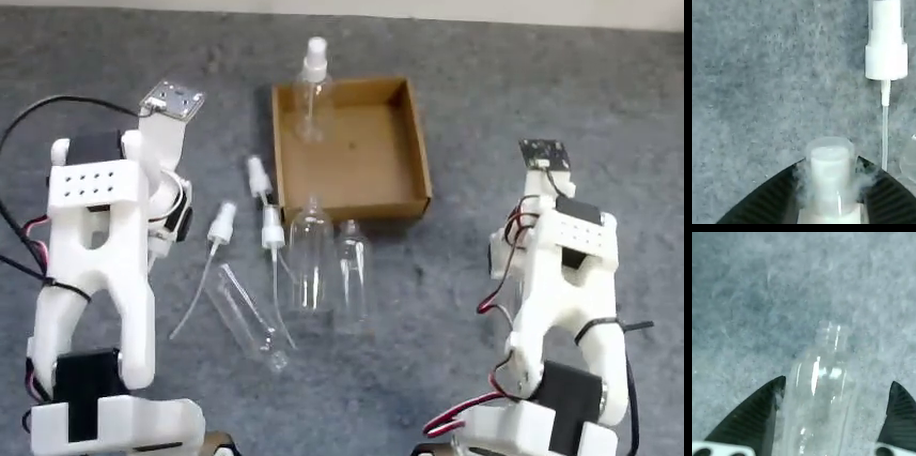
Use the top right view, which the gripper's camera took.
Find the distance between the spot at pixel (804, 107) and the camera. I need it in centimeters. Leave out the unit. 18.7
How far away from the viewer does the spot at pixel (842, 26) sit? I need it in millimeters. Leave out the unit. 170
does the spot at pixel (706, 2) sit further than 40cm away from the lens no
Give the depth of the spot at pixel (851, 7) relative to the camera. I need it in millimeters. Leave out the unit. 167
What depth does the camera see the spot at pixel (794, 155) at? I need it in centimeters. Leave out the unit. 19.8
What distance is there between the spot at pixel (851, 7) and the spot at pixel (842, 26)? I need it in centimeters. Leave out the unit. 1.1
